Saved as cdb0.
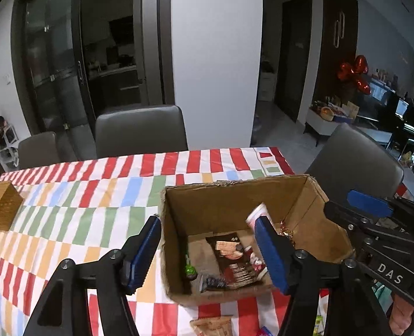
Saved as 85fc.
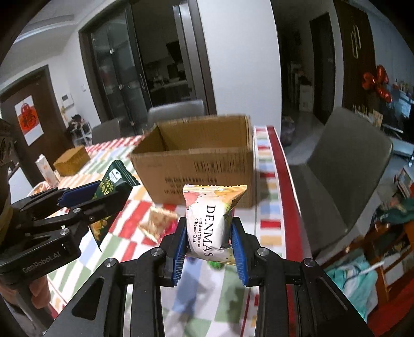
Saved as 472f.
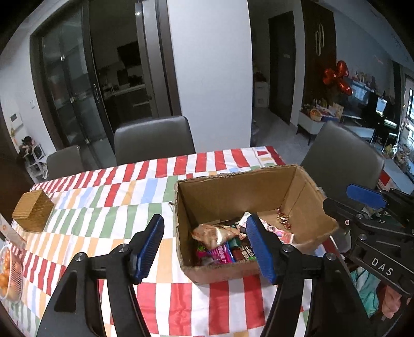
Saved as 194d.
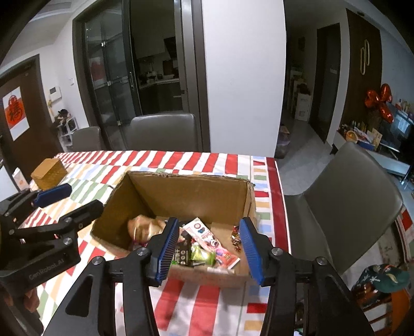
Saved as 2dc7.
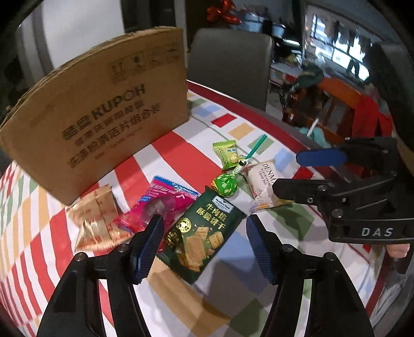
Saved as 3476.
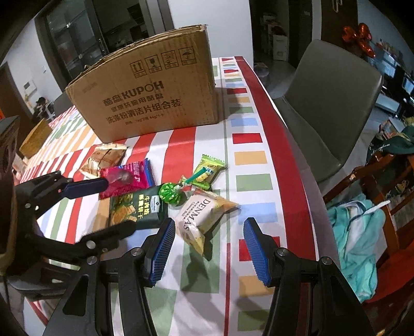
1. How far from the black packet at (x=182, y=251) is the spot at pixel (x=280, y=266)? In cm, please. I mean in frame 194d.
Approximately 25.1 centimeters.
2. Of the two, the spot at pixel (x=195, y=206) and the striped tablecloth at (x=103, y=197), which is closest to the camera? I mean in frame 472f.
The nearer one is the spot at pixel (x=195, y=206).
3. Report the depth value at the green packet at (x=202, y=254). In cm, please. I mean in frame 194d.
Somewhere near 28.0 centimeters.
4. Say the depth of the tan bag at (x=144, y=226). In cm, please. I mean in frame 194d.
The depth is 26.9 centimeters.
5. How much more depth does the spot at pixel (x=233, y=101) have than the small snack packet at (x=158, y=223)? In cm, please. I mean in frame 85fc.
98.3 centimeters, approximately.
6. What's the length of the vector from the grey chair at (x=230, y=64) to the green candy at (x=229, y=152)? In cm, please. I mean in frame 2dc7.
I'd say 55.2 centimeters.
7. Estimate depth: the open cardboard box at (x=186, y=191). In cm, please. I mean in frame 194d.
28.3 centimeters or so.
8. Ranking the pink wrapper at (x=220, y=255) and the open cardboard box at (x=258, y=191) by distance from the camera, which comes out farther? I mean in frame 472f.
Looks like the open cardboard box.
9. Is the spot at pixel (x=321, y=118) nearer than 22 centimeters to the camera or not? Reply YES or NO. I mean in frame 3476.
NO
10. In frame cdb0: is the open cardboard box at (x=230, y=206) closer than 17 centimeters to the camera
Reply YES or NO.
NO
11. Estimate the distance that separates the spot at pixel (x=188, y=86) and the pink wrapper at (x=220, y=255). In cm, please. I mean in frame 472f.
It comes to 117.5 centimeters.
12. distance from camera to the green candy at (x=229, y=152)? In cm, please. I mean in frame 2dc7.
Around 18.5 centimeters.
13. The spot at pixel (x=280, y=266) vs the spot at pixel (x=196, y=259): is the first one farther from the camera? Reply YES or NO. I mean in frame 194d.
NO
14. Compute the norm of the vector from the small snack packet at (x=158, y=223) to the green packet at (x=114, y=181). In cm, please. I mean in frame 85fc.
About 18.4 centimeters.
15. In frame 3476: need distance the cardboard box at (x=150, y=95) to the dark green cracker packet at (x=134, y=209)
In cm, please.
About 15.2 centimeters, straight-line.
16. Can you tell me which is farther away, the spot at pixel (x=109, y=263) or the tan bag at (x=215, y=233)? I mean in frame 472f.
The tan bag at (x=215, y=233) sits farther back.
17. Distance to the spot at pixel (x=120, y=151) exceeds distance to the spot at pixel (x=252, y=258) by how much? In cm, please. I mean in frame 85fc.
61.5 centimeters, approximately.
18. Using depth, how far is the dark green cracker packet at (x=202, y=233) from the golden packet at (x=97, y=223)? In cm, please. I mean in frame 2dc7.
9.8 centimeters or so.
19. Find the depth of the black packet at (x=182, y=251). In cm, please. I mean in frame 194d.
I'd say 28.0 centimeters.
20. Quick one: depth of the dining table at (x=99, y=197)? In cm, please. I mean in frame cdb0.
Its depth is about 42.0 centimeters.
